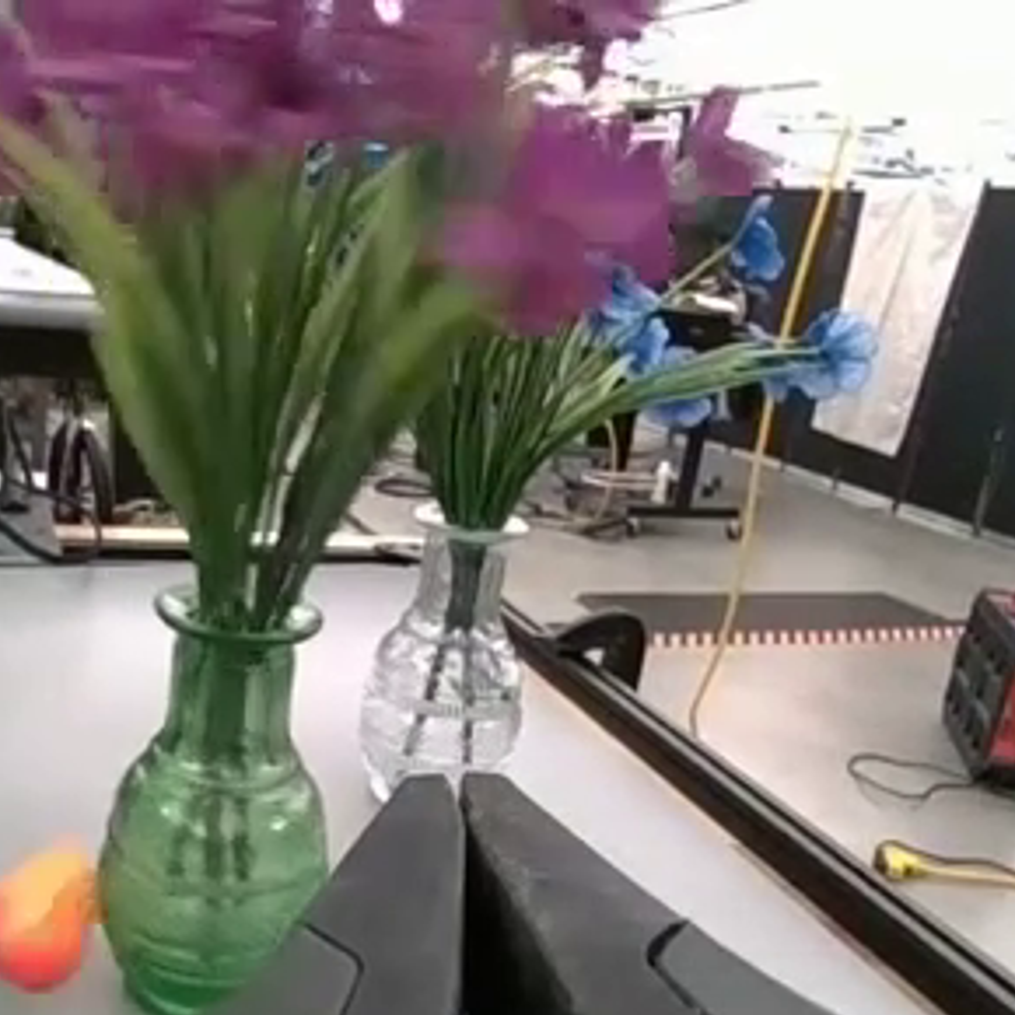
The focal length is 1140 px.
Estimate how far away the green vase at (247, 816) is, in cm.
36.4
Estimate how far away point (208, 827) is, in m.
0.336
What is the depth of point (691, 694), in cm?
342.0
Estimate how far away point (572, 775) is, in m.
0.569
